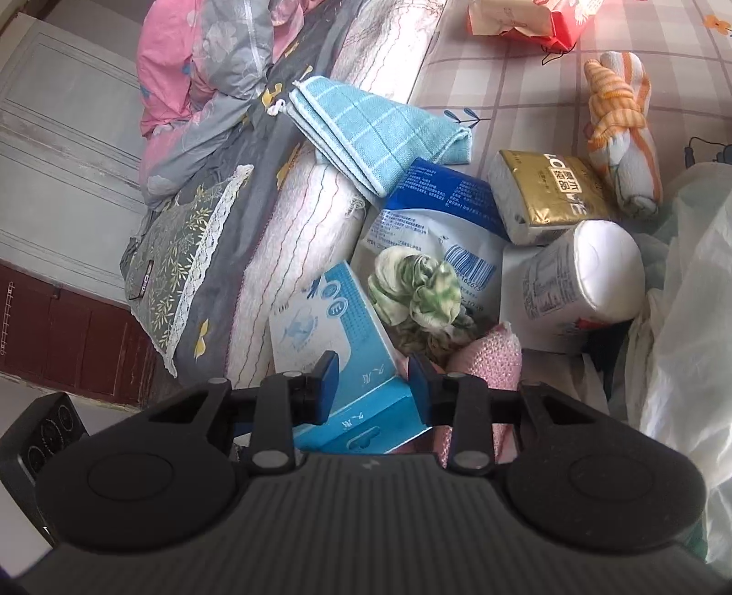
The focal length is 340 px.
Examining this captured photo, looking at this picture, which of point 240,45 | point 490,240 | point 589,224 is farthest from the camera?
point 240,45

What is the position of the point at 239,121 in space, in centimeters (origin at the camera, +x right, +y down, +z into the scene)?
(-33.3, -40.0, 75.5)

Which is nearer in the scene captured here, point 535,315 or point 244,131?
point 535,315

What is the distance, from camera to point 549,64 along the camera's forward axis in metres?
0.241

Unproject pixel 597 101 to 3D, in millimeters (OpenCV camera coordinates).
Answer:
(154, -121, 171)

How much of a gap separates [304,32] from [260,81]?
7.45 inches

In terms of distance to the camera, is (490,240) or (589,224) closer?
(589,224)

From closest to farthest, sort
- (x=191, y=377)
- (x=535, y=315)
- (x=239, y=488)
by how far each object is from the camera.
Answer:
(x=239, y=488), (x=535, y=315), (x=191, y=377)

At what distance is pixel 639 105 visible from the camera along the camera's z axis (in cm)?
15.1

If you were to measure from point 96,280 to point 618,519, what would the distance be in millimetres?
2717

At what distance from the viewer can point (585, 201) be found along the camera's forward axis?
0.541ft

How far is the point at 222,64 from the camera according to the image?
623 millimetres

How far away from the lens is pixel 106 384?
6.328ft

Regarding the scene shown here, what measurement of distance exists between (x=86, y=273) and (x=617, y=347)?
8.892ft

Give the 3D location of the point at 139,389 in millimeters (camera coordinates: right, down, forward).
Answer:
(-1830, 867, 2146)

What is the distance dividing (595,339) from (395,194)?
0.568ft

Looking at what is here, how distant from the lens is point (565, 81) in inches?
8.95

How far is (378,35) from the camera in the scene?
34.4 centimetres

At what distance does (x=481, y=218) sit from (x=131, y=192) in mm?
2612

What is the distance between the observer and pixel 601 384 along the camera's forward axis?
0.121 metres

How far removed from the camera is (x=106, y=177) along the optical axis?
1812mm

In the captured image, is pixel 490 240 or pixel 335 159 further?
pixel 335 159

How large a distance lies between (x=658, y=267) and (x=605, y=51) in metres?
0.236
